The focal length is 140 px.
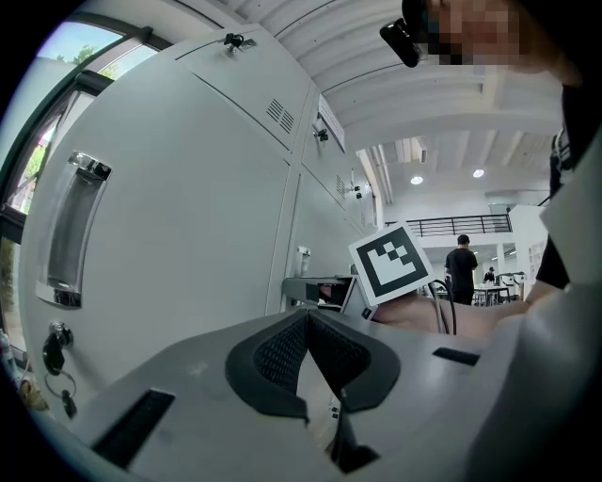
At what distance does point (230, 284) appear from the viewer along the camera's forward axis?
0.149 m

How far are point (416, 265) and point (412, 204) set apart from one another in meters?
7.212

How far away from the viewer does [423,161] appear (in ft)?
12.083

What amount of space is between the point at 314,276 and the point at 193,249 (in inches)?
9.05

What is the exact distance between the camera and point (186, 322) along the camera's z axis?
0.336 feet

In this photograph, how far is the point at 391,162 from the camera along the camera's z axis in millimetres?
4450

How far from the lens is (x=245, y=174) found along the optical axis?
0.552ft

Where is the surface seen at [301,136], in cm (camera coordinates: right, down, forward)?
(-0.5, -24.2, 28.6)

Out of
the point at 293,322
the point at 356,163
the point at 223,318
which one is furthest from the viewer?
the point at 356,163

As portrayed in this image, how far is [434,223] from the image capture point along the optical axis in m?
4.710

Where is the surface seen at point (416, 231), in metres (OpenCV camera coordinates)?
(4.923, -0.411, 5.279)

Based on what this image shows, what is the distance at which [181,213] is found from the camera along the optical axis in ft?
0.349

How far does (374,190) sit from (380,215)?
109.1 cm

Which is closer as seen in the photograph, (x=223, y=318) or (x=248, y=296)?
(x=223, y=318)

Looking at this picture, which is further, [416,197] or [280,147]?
[416,197]

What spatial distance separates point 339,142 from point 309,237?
1.430 ft

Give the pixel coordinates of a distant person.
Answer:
(461,268)

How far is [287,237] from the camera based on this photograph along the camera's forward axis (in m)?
0.235
